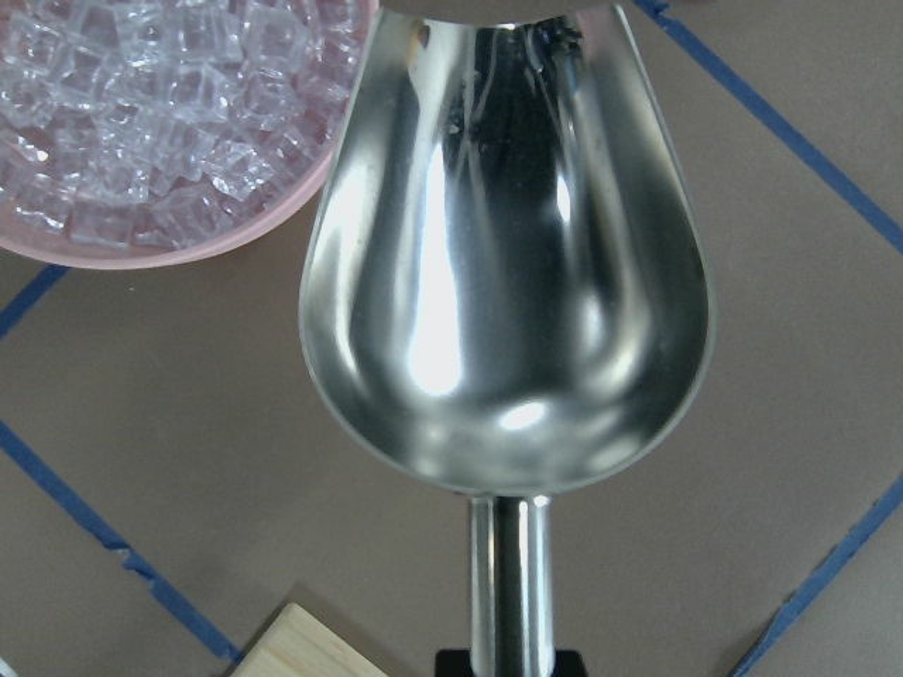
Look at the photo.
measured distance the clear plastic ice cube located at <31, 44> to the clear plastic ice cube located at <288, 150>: 112 mm.
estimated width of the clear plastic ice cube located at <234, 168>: 25 mm.
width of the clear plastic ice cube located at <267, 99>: 23 mm.
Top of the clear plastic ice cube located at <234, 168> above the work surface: 56 mm.
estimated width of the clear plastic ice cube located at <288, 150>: 22 mm.
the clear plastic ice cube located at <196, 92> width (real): 26 mm.
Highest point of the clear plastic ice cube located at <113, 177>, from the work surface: 64 mm.
